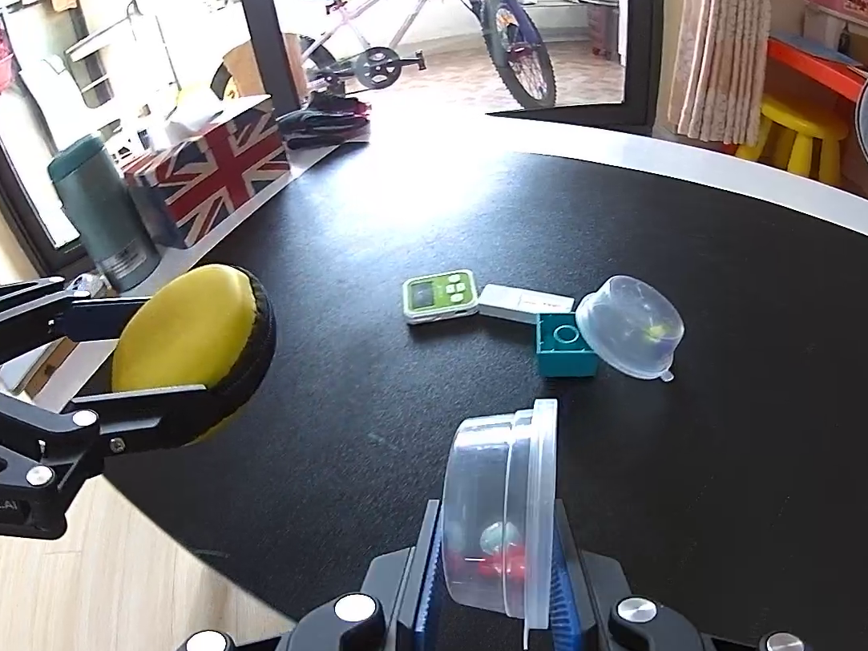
The distance between the camera and the teal block comes out to 25.1 centimeters.
To fit around the teal block, the fingers should spread 2.7 centimeters.
